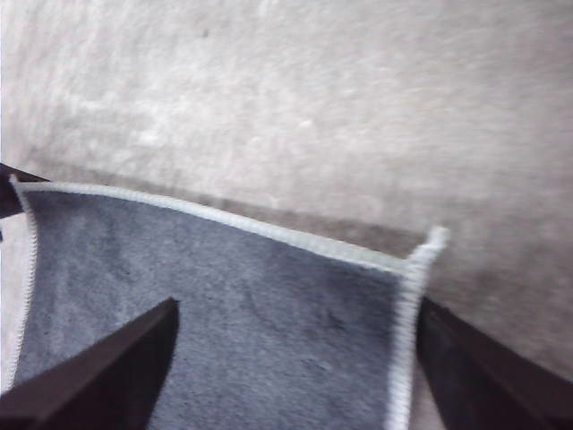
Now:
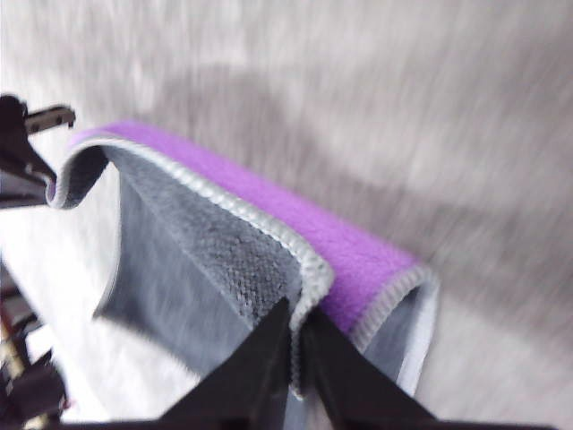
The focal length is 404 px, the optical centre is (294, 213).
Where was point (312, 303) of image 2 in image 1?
moved
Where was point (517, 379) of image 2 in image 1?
out of view
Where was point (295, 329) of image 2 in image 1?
on the gripper
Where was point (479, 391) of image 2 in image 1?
out of view
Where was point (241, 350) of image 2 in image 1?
on the gripper
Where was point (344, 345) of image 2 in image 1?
on the gripper
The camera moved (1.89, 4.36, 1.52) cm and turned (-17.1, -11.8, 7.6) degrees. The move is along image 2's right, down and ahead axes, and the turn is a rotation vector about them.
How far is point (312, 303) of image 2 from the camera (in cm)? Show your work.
Same point in image 1: it moved, so can't triangulate
Estimated depth ≈ 10.4 cm
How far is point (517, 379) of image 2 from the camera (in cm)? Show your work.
Same point in image 1: out of view, so can't triangulate
Estimated depth ≈ 11.7 cm
